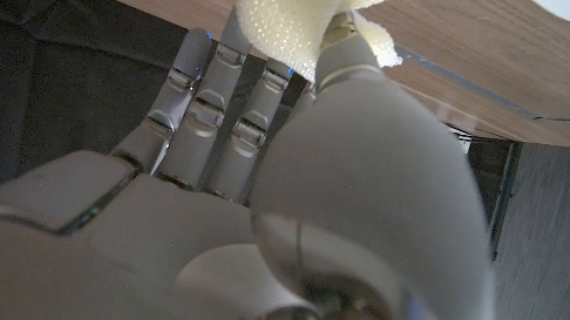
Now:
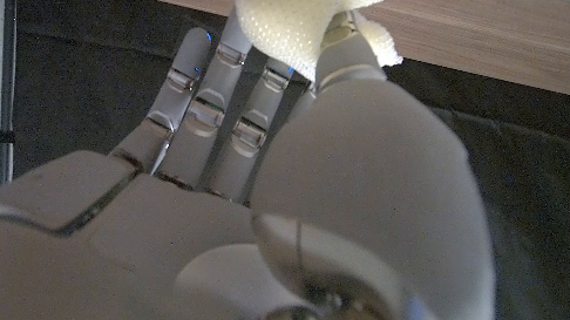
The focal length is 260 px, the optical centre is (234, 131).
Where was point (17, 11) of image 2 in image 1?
out of view
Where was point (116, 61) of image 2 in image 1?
out of view
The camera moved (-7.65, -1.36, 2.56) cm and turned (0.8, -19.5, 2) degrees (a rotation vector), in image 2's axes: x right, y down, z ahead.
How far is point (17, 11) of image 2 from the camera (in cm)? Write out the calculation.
Same point in image 1: out of view, so can't triangulate
Depth by eye ≈ 55.6 cm
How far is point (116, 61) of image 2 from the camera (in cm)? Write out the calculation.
Same point in image 1: out of view, so can't triangulate
Depth by eye ≈ 53.8 cm
